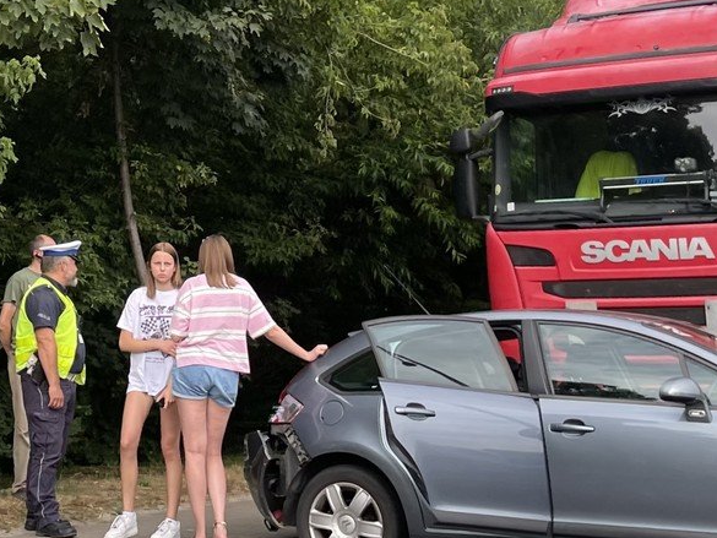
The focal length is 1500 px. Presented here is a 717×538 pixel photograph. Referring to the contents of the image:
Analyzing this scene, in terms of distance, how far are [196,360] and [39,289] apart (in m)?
1.39

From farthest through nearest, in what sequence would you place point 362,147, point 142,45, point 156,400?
point 362,147 → point 142,45 → point 156,400

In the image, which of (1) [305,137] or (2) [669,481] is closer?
(2) [669,481]

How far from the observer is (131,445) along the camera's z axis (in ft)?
32.9

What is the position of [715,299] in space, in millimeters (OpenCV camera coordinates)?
(2482, 213, 10403)

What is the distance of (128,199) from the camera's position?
51.8 feet

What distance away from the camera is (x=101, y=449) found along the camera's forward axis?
18.2 m

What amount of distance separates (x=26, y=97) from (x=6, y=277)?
2.17m

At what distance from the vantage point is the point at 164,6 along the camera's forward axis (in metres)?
14.3

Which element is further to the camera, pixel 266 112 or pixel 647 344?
pixel 266 112

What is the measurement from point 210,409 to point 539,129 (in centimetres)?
348

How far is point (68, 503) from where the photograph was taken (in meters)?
11.9

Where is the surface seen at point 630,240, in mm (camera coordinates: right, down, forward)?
(1940, -201, 10681)

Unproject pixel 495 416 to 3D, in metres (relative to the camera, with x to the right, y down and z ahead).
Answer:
(0.76, 0.82, 8.32)

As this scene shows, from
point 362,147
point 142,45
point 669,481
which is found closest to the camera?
point 669,481

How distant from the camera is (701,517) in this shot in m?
7.68

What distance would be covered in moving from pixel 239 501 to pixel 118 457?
6.42 m

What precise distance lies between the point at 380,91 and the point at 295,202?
207cm

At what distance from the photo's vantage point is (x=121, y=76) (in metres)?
15.9

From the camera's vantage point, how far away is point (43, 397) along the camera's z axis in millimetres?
10193

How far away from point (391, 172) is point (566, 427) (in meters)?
10.9

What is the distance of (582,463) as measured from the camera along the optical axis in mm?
7996

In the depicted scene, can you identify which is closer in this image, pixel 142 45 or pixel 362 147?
pixel 142 45
